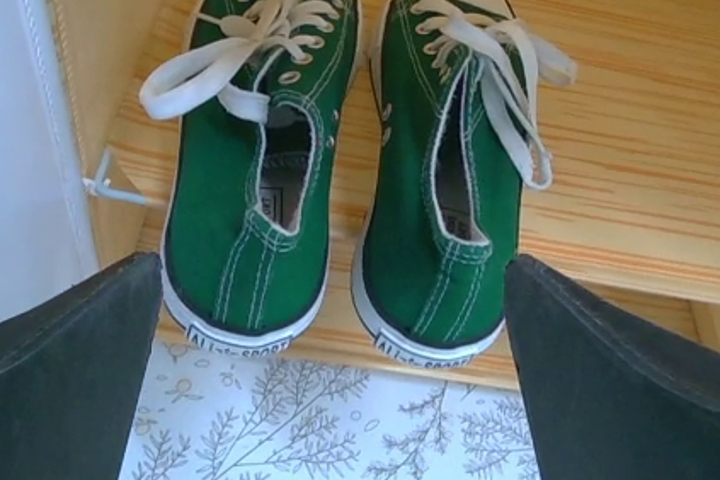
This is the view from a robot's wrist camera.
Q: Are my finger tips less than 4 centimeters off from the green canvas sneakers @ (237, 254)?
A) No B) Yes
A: A
